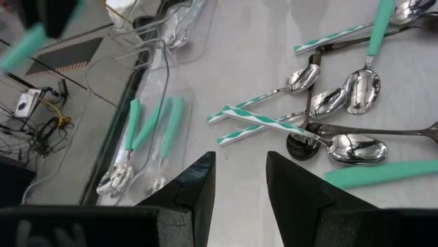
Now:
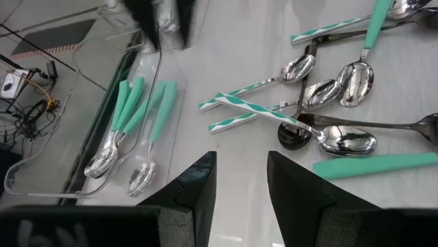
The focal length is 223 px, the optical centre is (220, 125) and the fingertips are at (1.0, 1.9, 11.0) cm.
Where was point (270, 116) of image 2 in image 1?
[278, 127]
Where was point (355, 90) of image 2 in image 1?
[362, 97]
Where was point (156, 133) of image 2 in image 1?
[165, 148]
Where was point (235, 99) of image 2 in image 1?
[242, 111]
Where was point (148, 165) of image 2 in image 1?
[159, 180]
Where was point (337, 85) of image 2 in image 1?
[344, 93]
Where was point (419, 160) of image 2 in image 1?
[433, 167]
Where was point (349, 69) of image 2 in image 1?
[354, 77]
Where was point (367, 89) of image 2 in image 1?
[374, 96]
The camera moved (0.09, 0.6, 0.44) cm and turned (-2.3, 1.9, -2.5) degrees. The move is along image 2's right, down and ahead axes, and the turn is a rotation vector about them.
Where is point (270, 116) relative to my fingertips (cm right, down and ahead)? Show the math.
In image 1: (278, 127)
Lens distortion: small
Corrected for the turn = (278, 127) rotated by (2.3, -1.9, 2.5) degrees = (270, 120)
Parallax in y = 120 - 116 = 4 px, too small to triangulate
Depth ≈ 27.9 cm
Right of the camera = (x - centre x) * depth / focal length = (270 - 220) * 27.9 / 223 = 6.3 cm
Down from the camera = (y - centre y) * depth / focal length = (116 - 125) * 27.9 / 223 = -1.1 cm
Offset = (right, down, depth) - fingertips = (6.3, -1.1, 27.9) - (1.0, 1.9, 11.0) = (5.3, -3.0, 16.9) cm
Between the fingers? no
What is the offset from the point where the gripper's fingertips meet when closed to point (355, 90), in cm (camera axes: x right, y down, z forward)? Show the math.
In image 1: (362, 97)
Lens distortion: small
Corrected for the turn = (362, 97) rotated by (2.3, -1.9, 2.5) degrees = (354, 95)
Parallax in y = 95 - 90 = 5 px, too small to triangulate
Depth ≈ 26.8 cm
Right of the camera ≈ 16.4 cm
Down from the camera ≈ -4.3 cm
Offset = (right, down, depth) - fingertips = (16.4, -4.3, 26.8) - (1.0, 1.9, 11.0) = (15.4, -6.2, 15.8) cm
Between the fingers? no
